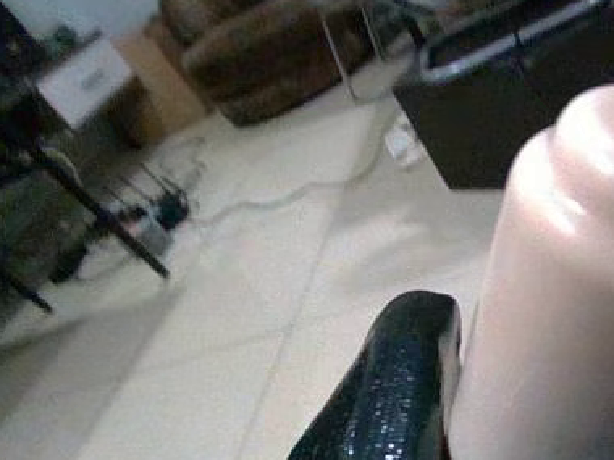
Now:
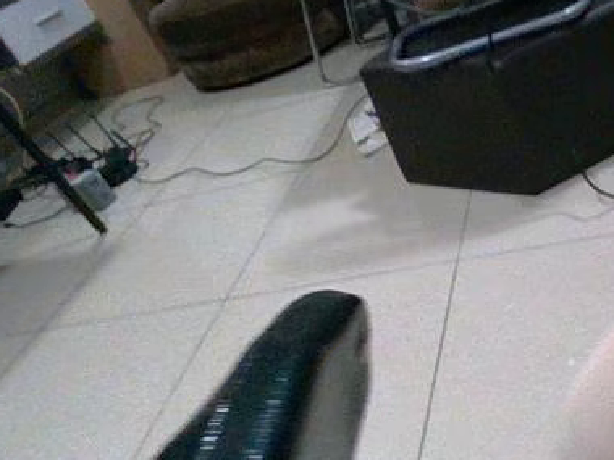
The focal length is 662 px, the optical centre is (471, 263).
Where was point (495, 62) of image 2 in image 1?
[525, 60]
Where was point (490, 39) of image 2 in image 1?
[517, 37]
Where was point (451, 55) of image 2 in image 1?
[479, 59]
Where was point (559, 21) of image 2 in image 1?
[585, 10]
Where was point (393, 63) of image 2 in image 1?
[423, 76]
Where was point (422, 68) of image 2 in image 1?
[452, 76]
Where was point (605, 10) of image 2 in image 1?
out of view
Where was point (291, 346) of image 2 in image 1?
on the gripper
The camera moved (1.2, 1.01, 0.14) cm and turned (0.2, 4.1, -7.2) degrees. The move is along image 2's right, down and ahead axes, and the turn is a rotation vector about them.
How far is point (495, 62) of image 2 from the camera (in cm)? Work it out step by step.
In image 1: (525, 60)
Lens distortion: small
Corrected for the turn = (525, 60) rotated by (-0.2, -4.1, 7.2) degrees = (502, 69)
Shift in x = 502 - 495 = 7 px, too small to triangulate
Estimated depth ≈ 117.1 cm
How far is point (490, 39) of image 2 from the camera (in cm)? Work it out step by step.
In image 1: (517, 37)
Lens distortion: small
Corrected for the turn = (517, 37) rotated by (-0.2, -4.1, 7.2) degrees = (497, 45)
Shift in x = 497 - 490 = 7 px, too small to triangulate
Estimated depth ≈ 119.7 cm
